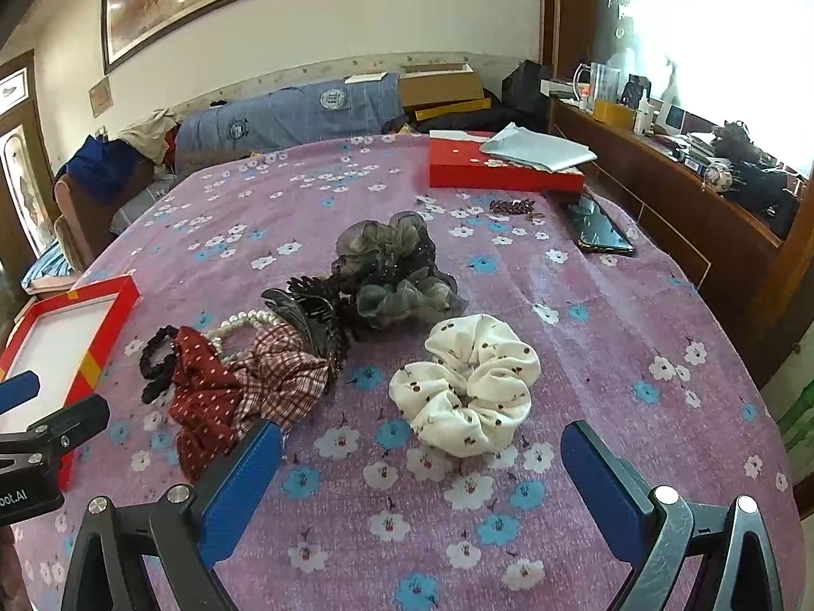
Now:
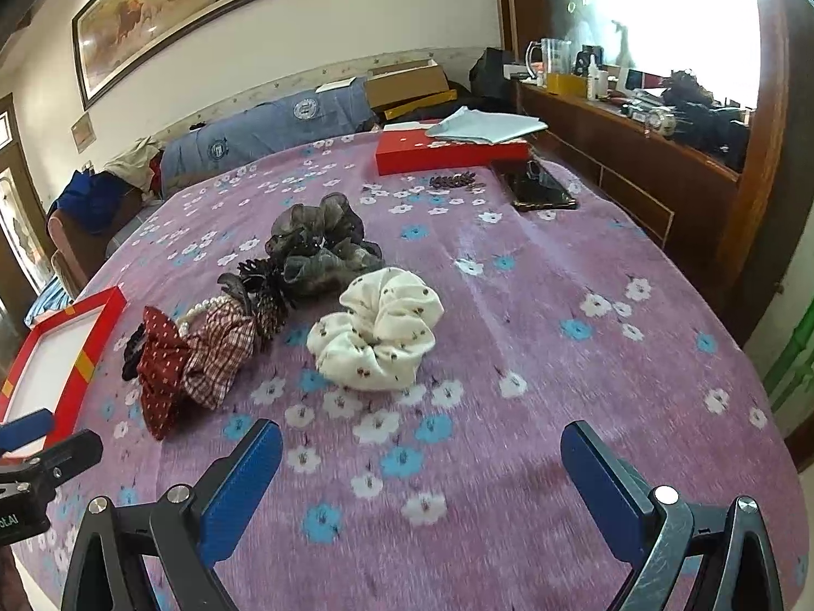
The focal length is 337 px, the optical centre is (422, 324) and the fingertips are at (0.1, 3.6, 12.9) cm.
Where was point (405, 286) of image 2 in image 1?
[506, 343]
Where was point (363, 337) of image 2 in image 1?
[457, 394]
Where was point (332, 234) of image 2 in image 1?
[408, 261]
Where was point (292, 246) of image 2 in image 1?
[367, 272]
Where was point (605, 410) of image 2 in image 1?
[669, 474]
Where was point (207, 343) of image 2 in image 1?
[262, 381]
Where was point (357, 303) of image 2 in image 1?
[446, 351]
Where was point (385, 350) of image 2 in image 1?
[487, 414]
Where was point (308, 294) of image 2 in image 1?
[380, 329]
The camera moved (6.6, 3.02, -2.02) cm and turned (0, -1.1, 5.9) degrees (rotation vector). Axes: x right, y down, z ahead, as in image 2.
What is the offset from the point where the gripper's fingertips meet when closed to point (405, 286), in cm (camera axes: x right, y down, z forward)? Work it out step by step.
Match in image 1: (506, 343)
Lens distortion: small
Without the rotation = (506, 343) rotated by (0, 1.1, -5.9) degrees = (514, 334)
Parallax in x = 514 - 405 = 109 px
Pixels from centre = 514 - 422 = 92 px
Depth = (focal length * move right - pixels from centre * move ahead) / parallax = (337 * 6.6 - 92 * (-2.02)) / 109 = (2224.2 - (-185.84)) / 109 = 2410.04 / 109 = 22.1 cm
Right of the camera = (x - centre x) * depth / focal length = (405 - 422) * 22.1 / 337 = -1.1 cm
Down from the camera = (y - centre y) * depth / focal length = (286 - 324) * 22.1 / 337 = -2.5 cm
From the fingertips = (right, down, depth) - fingertips = (-1.1, -2.5, 22.1) - (0.1, 3.6, 12.9) = (-1.2, -6.1, 9.2) cm
Would the fingertips close on that exact spot? no
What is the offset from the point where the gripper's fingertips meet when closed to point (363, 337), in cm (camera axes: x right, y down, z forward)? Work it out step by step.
Match in image 1: (457, 394)
Lens distortion: small
Without the rotation = (457, 394) rotated by (0, 1.1, -5.9) degrees = (471, 390)
Parallax in x = 471 - 363 = 108 px
Pixels from centre = 471 - 422 = 49 px
Depth = (focal length * move right - pixels from centre * move ahead) / parallax = (337 * 6.6 - 49 * (-2.02)) / 108 = (2224.2 - (-98.98)) / 108 = 2323.18 / 108 = 21.5 cm
Right of the camera = (x - centre x) * depth / focal length = (363 - 422) * 21.5 / 337 = -3.8 cm
Down from the camera = (y - centre y) * depth / focal length = (337 - 324) * 21.5 / 337 = 0.8 cm
From the fingertips = (right, down, depth) - fingertips = (-3.8, 0.8, 21.5) - (0.1, 3.6, 12.9) = (-3.9, -2.8, 8.6) cm
Would the fingertips close on that exact spot? no
